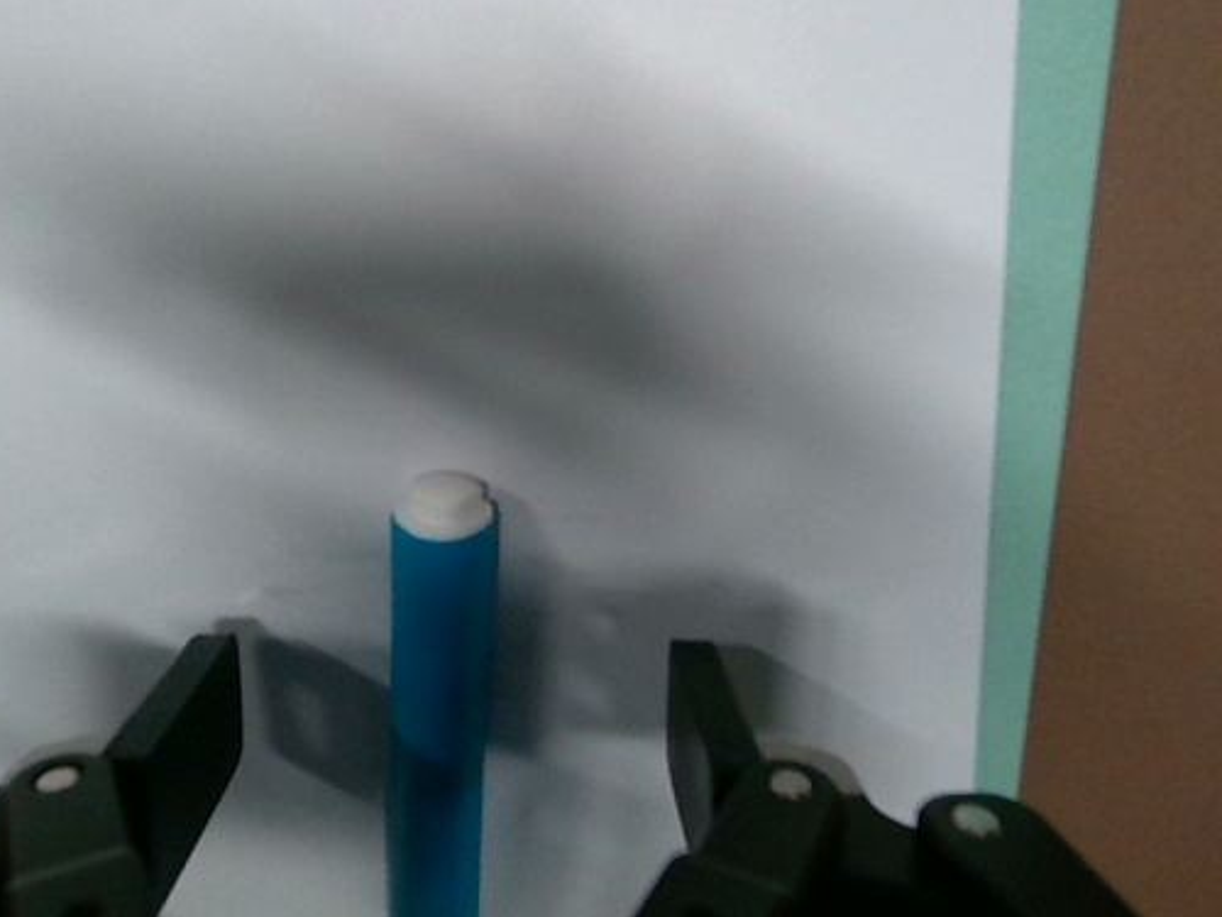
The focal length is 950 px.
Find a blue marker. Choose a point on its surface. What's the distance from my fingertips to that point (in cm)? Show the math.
Where the fingertips would meet: pixel (461, 681), depth ≈ 16.4 cm
Blue marker: pixel (438, 700), depth ≈ 14.5 cm
Ahead = object depth - fingertip depth = 14.5 - 16.4 = -1.9 cm
Right of the fingertips ≈ -0.2 cm
Down from the fingertips ≈ -0.4 cm
Distance = √(ahead² + right² + down²) = √((-1.9)² + (-0.2)² + (-0.4)²) = 2.0 cm
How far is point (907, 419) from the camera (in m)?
0.15
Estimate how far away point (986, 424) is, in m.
0.15
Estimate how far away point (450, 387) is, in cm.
14.8
